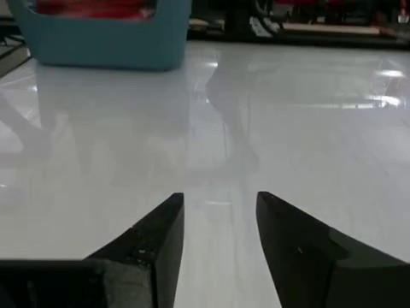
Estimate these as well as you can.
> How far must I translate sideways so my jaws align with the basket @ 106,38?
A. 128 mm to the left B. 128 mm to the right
A. 128 mm to the left
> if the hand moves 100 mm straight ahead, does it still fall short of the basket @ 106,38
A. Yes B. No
A. Yes
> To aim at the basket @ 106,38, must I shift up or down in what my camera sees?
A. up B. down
A. up
